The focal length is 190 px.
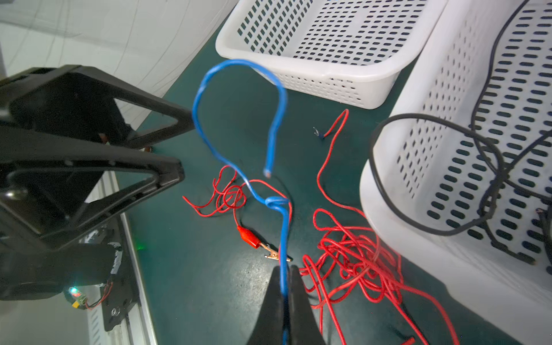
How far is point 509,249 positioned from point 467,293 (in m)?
0.12

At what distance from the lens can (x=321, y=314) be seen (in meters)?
0.20

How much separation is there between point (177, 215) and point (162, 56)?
16.20 inches

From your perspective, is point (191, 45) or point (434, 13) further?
point (191, 45)

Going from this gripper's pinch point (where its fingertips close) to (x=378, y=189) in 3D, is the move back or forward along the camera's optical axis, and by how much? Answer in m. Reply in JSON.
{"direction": "forward", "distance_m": 0.028}

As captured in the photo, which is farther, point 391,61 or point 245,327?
point 245,327

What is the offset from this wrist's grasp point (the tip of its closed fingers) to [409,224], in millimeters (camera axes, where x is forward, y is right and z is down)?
(20, 74, -18)

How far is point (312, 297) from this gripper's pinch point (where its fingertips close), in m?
0.15

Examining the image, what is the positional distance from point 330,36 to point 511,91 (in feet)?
0.79

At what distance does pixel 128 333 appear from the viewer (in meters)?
0.30

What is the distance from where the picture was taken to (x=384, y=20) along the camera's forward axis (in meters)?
0.29

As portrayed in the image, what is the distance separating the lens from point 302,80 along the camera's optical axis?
0.25m

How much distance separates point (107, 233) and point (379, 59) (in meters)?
0.57

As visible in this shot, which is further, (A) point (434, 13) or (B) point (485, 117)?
(B) point (485, 117)

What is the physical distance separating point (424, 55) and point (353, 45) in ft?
0.62

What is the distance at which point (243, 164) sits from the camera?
320 mm

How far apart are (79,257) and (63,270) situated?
2.4 cm

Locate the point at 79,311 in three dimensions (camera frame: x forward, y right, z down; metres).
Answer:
(0.362, -0.386, 0.253)

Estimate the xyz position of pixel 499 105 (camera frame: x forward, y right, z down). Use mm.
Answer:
(192, 213, -57)

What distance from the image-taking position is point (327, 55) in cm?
31.6

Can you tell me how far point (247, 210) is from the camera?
0.29 meters

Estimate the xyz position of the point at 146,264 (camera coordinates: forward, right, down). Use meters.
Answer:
(0.337, -0.243, 0.160)

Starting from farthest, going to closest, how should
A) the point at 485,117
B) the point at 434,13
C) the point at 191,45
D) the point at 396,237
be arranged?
the point at 191,45
the point at 485,117
the point at 434,13
the point at 396,237

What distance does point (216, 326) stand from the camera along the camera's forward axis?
0.806 feet

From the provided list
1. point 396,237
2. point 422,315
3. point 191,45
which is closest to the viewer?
point 396,237

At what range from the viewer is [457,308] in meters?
0.16

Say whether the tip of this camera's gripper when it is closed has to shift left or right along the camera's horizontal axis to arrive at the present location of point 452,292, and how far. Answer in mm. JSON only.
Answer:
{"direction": "right", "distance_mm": 82}
